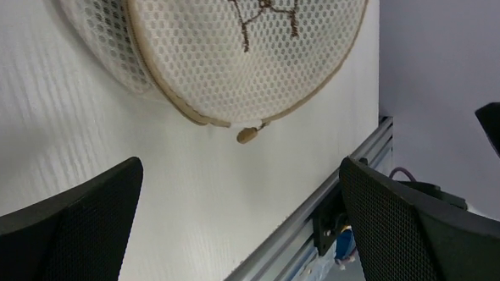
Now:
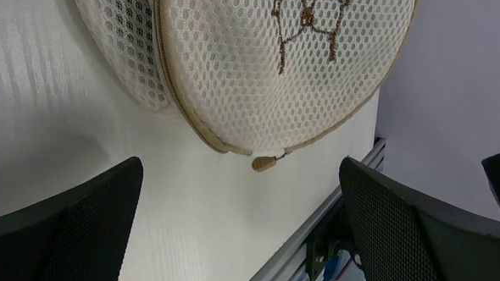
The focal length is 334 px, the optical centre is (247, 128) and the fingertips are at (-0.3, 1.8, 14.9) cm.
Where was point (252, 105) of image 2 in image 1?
[224, 81]
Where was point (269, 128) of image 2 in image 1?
[244, 101]
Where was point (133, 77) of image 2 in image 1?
[116, 65]
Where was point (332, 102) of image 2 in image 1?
[302, 75]
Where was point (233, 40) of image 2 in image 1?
[195, 25]
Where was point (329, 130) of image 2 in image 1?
[303, 101]
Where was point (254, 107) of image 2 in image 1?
[226, 83]
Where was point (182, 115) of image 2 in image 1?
[161, 93]
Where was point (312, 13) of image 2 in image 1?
out of view
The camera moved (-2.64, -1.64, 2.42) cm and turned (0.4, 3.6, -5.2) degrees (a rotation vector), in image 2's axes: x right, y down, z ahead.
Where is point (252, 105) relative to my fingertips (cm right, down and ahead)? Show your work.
Match in image 1: (224, 81)
Lens distortion: small
With the camera's turn undone = (224, 81) rotated by (-0.4, -3.6, 5.2) degrees = (207, 80)
Parallax in x = 207 − 252 = -45 px
Pixels from centre = 207 − 247 = -40 px
Depth = (focal length × move right − pixels from centre × move ahead) / parallax = (334 × (-2.64) − (-40) × 2.42) / (-45) = (-881.76 − (-96.8)) / (-45) = -784.96 / (-45) = 17.4 cm
Right of the camera = (x − centre x) × depth / focal length = (252 − 247) × 17.4 / 334 = 0.3 cm
Down from the camera = (y − centre y) × depth / focal length = (105 − 128) × 17.4 / 334 = -1.2 cm
Offset = (right, down, depth) − fingertips = (0.3, -1.2, 17.4) − (-0.3, 1.8, 14.9) = (0.6, -3.0, 2.5) cm
If I closed now, would that point be between the fingertips? no
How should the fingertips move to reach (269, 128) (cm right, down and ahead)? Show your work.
Match in image 1: (244, 101)
Lens distortion: small
With the camera's turn undone = (244, 101) rotated by (-0.4, -3.6, 5.2) degrees = (225, 102)
Parallax in x = 225 − 269 = -44 px
Pixels from centre = 225 − 247 = -22 px
Depth = (focal length × move right − pixels from centre × move ahead) / parallax = (334 × (-2.64) − (-22) × 2.42) / (-44) = (-881.76 − (-53.24)) / (-44) = -828.52 / (-44) = 18.8 cm
Right of the camera = (x − centre x) × depth / focal length = (269 − 247) × 18.8 / 334 = 1.2 cm
Down from the camera = (y − centre y) × depth / focal length = (128 − 128) × 18.8 / 334 = 0.0 cm
Offset = (right, down, depth) − fingertips = (1.2, 0.0, 18.8) − (-0.3, 1.8, 14.9) = (1.5, -1.8, 3.9) cm
If I closed now, would that point be between the fingertips? no
